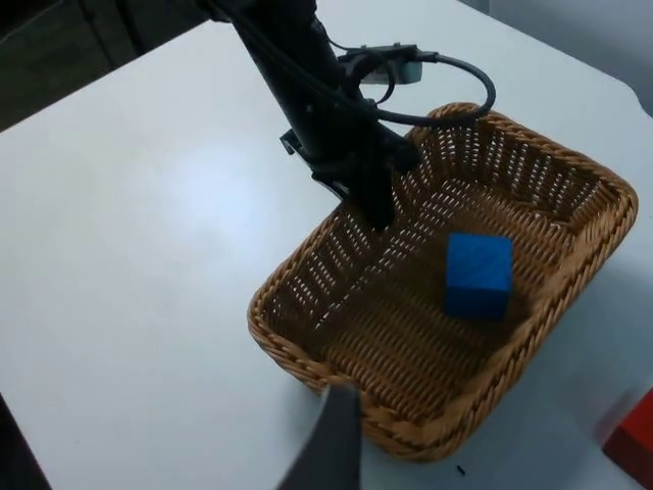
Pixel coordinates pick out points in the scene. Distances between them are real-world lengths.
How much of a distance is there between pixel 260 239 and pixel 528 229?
0.848 ft

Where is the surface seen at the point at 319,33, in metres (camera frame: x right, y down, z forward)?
(-0.004, -0.157, 0.427)

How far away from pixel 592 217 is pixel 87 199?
0.512 m

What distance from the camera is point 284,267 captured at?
0.504 m

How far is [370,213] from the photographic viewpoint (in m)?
0.534

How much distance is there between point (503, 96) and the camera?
72.3cm

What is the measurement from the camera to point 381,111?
46.2cm

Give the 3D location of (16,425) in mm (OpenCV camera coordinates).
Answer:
(-260, 137, 529)

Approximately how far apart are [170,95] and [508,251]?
0.487 m

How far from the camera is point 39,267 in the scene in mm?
632

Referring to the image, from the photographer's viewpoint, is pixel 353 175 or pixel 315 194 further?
pixel 315 194

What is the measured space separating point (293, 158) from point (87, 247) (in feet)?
0.779

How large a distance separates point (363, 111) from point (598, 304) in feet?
0.890

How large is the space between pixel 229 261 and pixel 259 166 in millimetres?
133

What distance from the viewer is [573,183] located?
0.536m

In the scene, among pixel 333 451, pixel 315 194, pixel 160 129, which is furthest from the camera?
pixel 160 129

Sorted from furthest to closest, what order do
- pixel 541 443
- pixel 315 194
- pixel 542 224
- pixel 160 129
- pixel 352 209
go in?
pixel 160 129 → pixel 315 194 → pixel 542 224 → pixel 352 209 → pixel 541 443

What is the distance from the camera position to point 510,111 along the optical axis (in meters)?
0.705

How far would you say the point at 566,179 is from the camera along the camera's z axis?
540 millimetres

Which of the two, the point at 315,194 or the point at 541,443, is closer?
the point at 541,443

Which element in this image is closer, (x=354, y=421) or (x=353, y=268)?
(x=354, y=421)

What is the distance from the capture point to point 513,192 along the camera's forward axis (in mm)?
594

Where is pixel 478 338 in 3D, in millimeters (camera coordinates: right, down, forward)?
(127, 63, 521)
